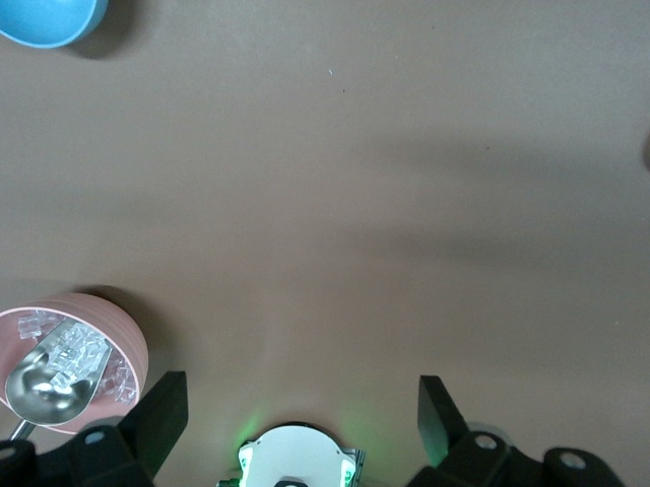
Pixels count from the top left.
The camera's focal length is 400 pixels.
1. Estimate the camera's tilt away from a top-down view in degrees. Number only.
23
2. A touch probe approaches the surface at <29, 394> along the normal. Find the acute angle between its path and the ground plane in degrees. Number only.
51
